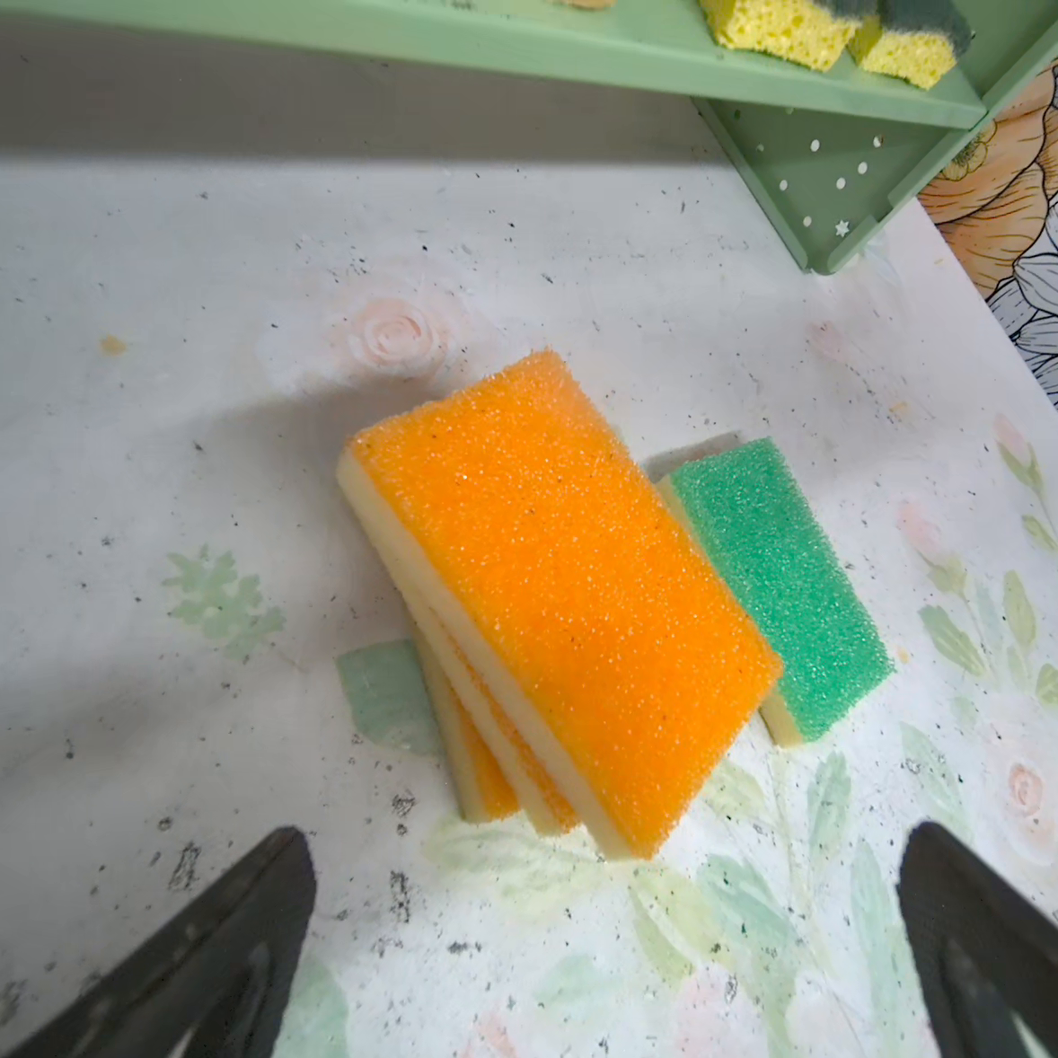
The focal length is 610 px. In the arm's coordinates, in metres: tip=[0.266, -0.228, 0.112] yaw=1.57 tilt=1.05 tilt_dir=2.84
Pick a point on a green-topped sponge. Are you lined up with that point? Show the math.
Green-topped sponge: at (783, 577)
Where the gripper would land if lowered vertically: (438, 878)
Offset right in the image ≈ 0.130 m
Offset up in the image ≈ 0.107 m
Image right, in the arm's axes = (cos(yaw), sin(yaw)) = (cos(1.57), sin(1.57)) = (0.001, 1.000)
Image up, in the arm's axes = (-sin(yaw), cos(yaw)) = (-1.000, 0.001)
Move = offset right × image right + offset up × image up = 0.130 × (0.001, 1.000) + 0.107 × (-1.000, 0.001) = (-0.107, 0.130) m
Target = tip + move = (0.266, -0.228) + (-0.107, 0.130) = (0.159, -0.098) m
Length of the move = √((-0.107)² + 0.130²) = 0.168 m
Lined up (within 0.02 m)? 0.168 ≥ 0.02, so no
